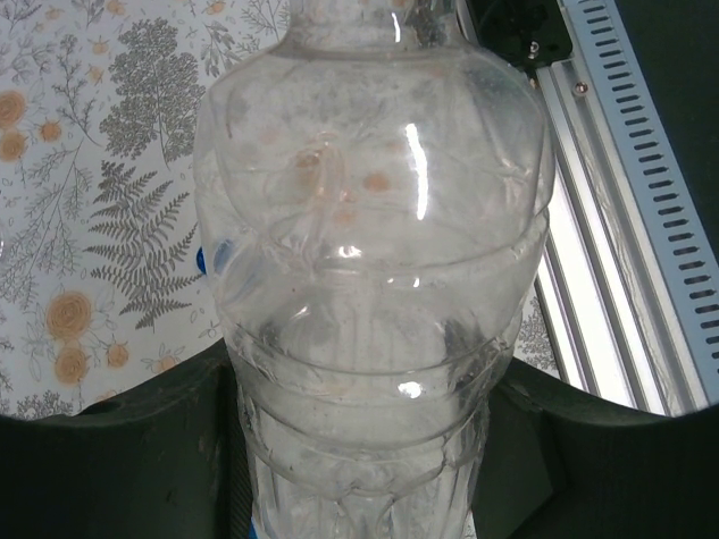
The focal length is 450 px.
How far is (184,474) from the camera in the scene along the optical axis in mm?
76

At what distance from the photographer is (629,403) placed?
31.4cm

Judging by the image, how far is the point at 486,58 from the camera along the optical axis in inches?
14.58

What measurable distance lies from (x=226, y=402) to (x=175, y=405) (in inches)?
1.00

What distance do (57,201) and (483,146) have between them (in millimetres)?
368

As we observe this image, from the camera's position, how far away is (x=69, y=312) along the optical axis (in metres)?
0.363

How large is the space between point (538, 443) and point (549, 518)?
0.012 metres

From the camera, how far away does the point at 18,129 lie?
40.6cm

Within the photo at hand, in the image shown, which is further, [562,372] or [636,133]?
[636,133]

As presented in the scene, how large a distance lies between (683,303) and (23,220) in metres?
0.542

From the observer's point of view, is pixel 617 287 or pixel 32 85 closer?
pixel 617 287

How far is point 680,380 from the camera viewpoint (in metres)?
0.314

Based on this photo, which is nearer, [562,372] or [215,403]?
[215,403]

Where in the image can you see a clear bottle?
(371, 258)

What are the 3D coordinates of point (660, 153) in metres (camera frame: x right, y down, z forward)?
(0.238, -0.092, 0.351)

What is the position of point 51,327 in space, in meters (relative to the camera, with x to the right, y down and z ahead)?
(-0.254, 0.048, 0.362)

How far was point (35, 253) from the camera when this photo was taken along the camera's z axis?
1.238 feet

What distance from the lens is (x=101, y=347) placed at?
0.354 meters
